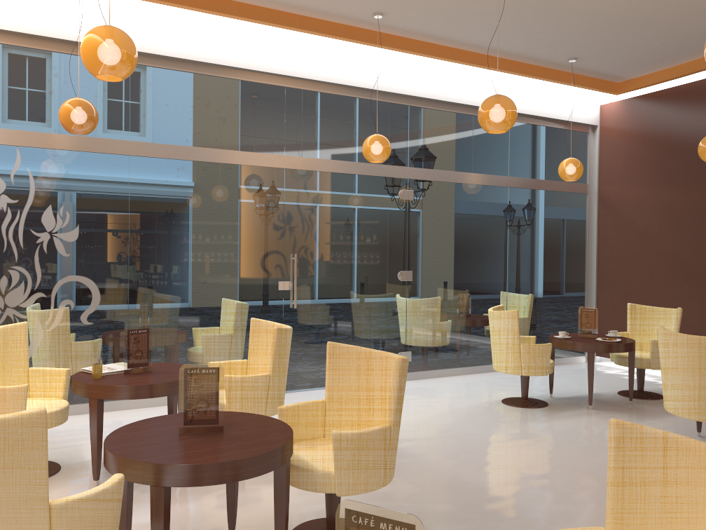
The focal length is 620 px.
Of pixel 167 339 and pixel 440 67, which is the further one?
pixel 440 67

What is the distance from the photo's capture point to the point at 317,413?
367 cm

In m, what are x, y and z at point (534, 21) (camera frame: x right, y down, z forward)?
(1.89, -2.53, 6.47)

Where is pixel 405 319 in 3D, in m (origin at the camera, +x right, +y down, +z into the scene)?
(0.64, 0.67, 7.68)

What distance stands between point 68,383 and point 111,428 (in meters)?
1.01

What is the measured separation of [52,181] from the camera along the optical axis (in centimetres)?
576

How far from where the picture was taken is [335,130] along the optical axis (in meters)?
7.17

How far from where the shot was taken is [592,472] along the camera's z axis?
14.7 ft

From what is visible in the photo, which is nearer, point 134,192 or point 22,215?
point 22,215

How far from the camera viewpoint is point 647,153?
8476mm

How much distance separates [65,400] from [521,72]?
20.8ft

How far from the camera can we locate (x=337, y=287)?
722 cm

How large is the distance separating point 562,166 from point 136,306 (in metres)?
5.20

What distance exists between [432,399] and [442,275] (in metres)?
1.84

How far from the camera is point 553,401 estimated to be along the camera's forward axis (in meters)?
6.69

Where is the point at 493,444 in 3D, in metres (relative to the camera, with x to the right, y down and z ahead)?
(1.16, 1.48, 5.13)

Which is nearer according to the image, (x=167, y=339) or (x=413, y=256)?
(x=167, y=339)

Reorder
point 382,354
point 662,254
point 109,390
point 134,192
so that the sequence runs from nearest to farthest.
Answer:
point 382,354 → point 109,390 → point 134,192 → point 662,254

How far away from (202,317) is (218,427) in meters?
3.60

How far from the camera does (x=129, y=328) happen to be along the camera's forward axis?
14.5 ft

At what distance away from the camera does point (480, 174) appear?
323 inches

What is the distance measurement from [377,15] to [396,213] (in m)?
2.31

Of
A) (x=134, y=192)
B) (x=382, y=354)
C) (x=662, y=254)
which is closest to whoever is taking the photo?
(x=382, y=354)
